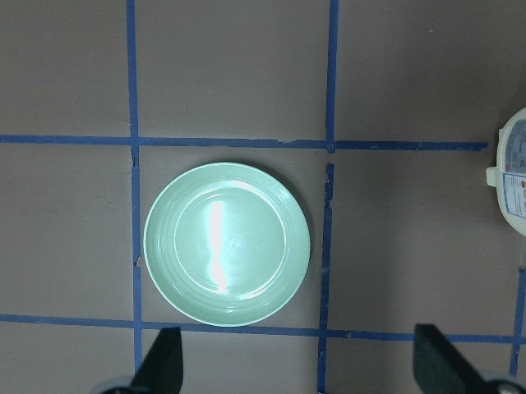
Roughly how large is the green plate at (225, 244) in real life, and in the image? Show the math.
True span: about 20.9 cm
Opposite edges: (143, 244), (310, 244)
Span in the image = 310 - 143 = 167 px
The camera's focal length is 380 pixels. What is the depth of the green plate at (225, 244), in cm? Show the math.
Distance = focal length * true span / span in the image = 380 * 20.9 / 167 = 47.6 cm
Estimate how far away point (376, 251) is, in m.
0.48
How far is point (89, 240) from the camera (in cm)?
49.8
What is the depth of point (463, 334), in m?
0.49
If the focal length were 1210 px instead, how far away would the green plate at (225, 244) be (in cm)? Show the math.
Distance = focal length * true span / span in the image = 1210 * 20.9 / 167 = 151.4 cm
